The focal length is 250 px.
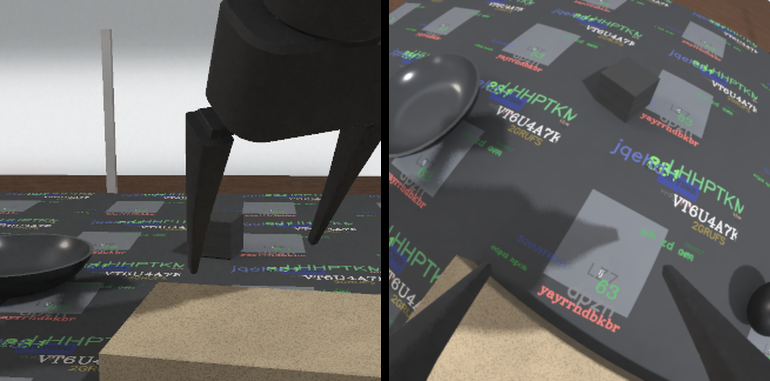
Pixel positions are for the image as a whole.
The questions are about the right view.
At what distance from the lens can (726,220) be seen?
0.181 meters

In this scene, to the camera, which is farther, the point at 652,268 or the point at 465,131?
the point at 465,131

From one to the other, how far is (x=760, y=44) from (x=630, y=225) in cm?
238.2

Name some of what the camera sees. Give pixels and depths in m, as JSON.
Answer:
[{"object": "bowl", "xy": [420, 105], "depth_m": 0.204}]

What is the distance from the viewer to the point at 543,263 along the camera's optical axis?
162 mm

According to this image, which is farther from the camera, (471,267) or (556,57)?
(556,57)

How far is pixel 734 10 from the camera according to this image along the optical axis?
1.761 meters

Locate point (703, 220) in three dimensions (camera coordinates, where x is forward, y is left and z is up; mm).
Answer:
(180, -97, -24)

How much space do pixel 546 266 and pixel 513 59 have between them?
0.690 feet

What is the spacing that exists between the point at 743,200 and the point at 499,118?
0.738 ft

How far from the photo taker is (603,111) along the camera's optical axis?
0.214 m

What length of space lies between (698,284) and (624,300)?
0.057 meters

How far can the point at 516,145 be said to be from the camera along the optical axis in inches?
7.69

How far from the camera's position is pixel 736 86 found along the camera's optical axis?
0.250 metres

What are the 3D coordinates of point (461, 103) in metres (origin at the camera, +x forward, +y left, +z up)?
(0.202, 0.107, 0.079)

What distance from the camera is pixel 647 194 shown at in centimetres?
18.6

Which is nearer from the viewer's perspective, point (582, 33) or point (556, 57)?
point (556, 57)

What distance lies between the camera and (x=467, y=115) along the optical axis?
20.5cm
